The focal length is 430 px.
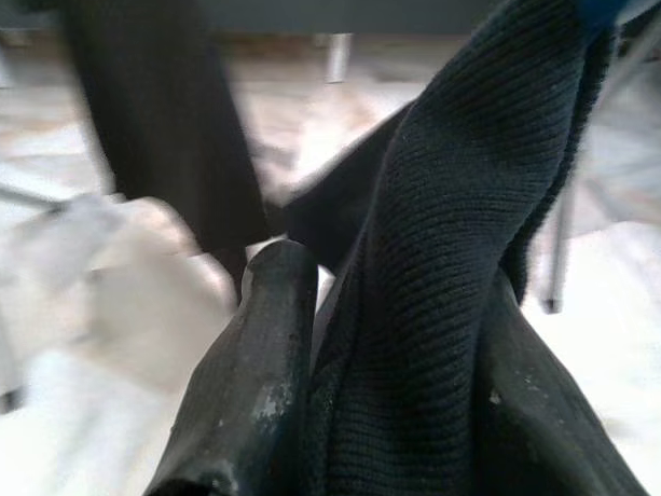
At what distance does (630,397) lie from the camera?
810 millimetres

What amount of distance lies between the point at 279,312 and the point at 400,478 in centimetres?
2.8

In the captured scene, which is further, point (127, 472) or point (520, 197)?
point (127, 472)

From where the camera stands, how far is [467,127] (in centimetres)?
6.5

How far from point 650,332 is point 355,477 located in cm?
110.0

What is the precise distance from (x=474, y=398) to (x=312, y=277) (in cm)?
3.2

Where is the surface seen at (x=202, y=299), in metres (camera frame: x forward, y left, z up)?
(0.830, 0.246, -0.099)

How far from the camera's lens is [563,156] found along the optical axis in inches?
2.84

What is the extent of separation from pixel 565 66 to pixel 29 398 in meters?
0.85

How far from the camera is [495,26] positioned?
62mm

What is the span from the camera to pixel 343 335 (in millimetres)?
69

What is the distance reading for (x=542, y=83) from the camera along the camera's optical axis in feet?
0.20

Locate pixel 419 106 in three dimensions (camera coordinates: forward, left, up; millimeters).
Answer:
(70, -14, 23)

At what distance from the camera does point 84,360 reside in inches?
29.13

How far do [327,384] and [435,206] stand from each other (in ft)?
0.10

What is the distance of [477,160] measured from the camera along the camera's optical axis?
6.4 cm

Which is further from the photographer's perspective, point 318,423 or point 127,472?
point 127,472

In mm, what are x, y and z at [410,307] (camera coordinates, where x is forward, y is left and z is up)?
(60, -11, -8)

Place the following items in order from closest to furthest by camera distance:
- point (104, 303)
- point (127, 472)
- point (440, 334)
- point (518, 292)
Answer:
point (440, 334)
point (518, 292)
point (127, 472)
point (104, 303)

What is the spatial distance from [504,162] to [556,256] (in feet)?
2.98

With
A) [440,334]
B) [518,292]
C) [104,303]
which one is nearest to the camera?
[440,334]

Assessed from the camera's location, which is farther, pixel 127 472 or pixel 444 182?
pixel 127 472

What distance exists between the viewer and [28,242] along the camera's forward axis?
84.5 centimetres
